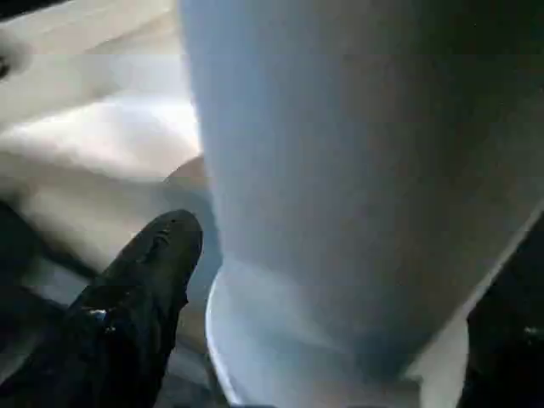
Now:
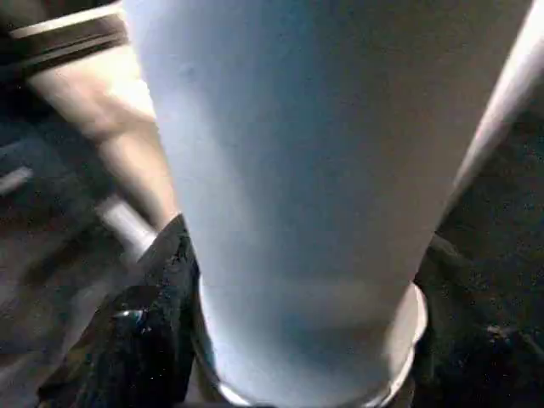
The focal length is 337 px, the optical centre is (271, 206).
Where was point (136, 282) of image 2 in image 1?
on the gripper
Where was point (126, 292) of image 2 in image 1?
on the gripper
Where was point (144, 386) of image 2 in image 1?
on the gripper
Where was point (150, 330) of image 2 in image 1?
on the gripper
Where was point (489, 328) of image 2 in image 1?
on the gripper
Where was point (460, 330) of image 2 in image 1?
on the gripper
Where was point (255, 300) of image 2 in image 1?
out of view
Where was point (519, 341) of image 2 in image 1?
on the gripper
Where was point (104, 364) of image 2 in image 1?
on the gripper
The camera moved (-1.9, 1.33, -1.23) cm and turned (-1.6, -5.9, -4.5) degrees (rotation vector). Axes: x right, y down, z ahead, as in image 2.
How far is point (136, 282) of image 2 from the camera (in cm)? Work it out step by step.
In image 1: it moves with the camera, so can't triangulate
Depth by eye ≈ 6.7 cm
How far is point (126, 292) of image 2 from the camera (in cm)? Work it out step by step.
In image 1: it moves with the camera, so can't triangulate
Depth by eye ≈ 6.4 cm
